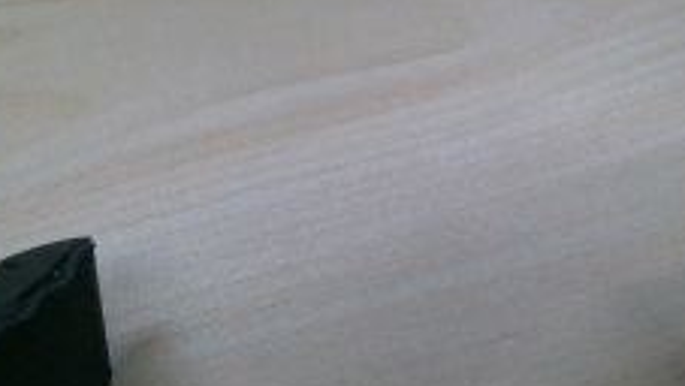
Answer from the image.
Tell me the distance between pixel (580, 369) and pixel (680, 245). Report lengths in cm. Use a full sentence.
Pixel (580, 369) and pixel (680, 245) are 2.8 cm apart.
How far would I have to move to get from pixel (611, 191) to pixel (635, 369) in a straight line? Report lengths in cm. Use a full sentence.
The distance from pixel (611, 191) to pixel (635, 369) is 3.1 cm.
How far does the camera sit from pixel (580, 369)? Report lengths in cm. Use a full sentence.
The z-distance from the camera to pixel (580, 369) is 9.5 cm.
